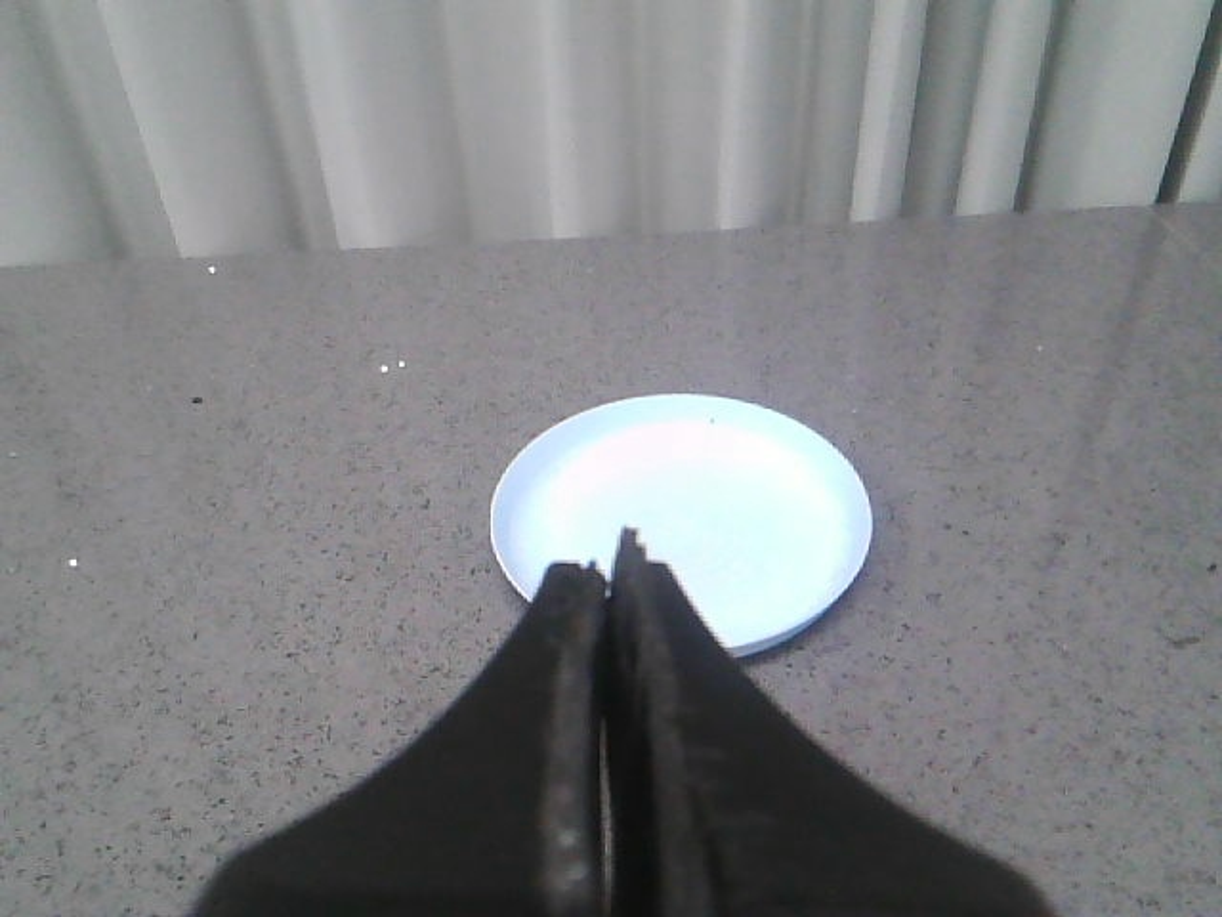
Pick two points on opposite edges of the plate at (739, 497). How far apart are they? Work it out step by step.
Real size ≈ 18.4 cm
Opposite edges: (509, 466), (863, 560)
Size in pixels = √((863 - 509)² + (560 - 466)²) = 366 px
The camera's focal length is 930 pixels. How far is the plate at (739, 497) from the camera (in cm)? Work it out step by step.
Depth = focal length · real size / size in pixels = 930 · 18.4 / 366 = 46.8 cm
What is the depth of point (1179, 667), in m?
0.387
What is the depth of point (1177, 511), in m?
0.459
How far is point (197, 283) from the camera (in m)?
0.719
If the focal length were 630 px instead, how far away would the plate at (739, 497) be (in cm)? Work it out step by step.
Depth = focal length · real size / size in pixels = 630 · 18.4 / 366 = 31.7 cm
